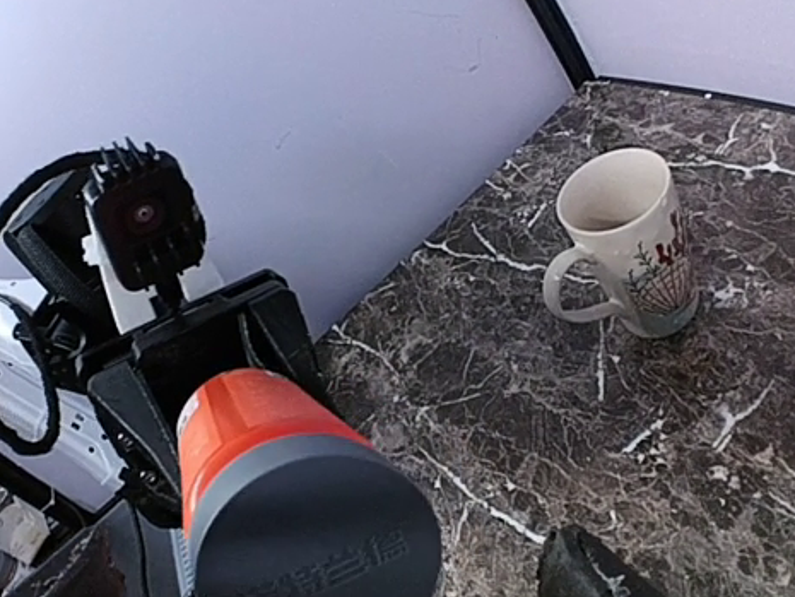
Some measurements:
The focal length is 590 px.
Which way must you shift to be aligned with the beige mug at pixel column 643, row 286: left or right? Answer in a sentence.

To bring the tool in line with the beige mug at pixel column 643, row 286, nudge it right.

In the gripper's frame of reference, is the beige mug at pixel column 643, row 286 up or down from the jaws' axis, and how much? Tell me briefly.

The gripper should go 9.6 cm down.

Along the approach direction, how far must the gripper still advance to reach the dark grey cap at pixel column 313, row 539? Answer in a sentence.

Only counting the approach direction, the dark grey cap at pixel column 313, row 539 is forward of the fingertip plane by 0.8 cm.

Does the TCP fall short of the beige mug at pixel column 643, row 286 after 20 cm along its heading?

Yes.

